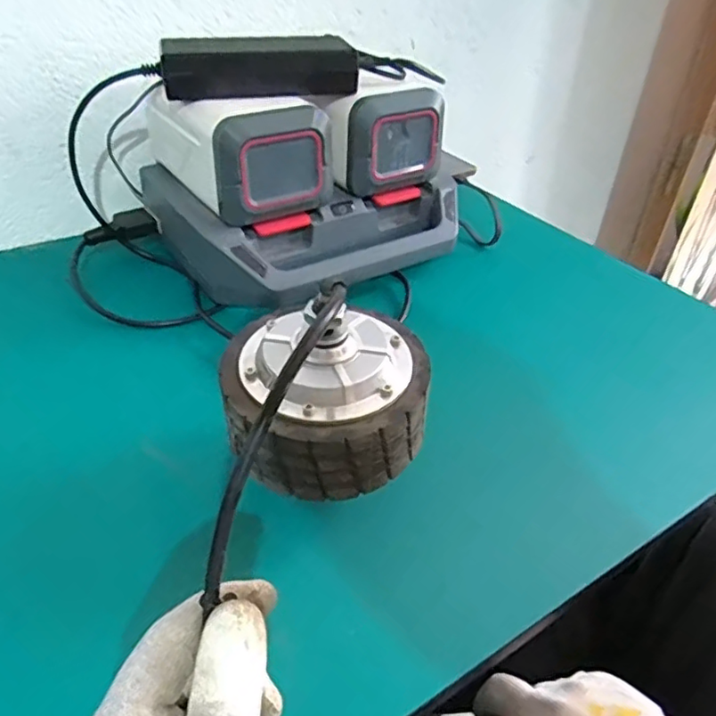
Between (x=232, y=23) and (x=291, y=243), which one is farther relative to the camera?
(x=232, y=23)

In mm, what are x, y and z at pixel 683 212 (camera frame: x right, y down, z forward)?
(595, -266, 1081)

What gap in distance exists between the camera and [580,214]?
3.820ft

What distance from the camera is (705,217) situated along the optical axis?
1.124 metres

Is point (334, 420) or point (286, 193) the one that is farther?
point (286, 193)

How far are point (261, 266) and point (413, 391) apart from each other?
23.8 cm

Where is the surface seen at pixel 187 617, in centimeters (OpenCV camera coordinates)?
(-6.6, 10.1, 22.9)

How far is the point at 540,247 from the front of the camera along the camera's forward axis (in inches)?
26.55

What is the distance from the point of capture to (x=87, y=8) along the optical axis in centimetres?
57.1

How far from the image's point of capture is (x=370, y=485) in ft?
1.121

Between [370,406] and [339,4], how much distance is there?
0.583m

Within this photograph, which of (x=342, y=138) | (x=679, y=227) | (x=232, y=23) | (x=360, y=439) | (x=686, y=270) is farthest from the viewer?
(x=686, y=270)

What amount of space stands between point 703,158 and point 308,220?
2.614 ft

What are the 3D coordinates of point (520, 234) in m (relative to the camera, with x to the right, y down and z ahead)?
(0.190, -0.144, 0.690)

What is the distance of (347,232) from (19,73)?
347 millimetres

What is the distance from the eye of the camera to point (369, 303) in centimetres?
57.0

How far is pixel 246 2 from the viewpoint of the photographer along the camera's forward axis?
64.2cm

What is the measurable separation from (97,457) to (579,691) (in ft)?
1.587

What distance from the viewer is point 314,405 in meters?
0.323

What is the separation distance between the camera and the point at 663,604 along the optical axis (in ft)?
1.617

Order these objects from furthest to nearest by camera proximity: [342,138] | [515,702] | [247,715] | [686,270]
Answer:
[686,270] > [342,138] > [515,702] > [247,715]

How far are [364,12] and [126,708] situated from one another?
0.759 meters
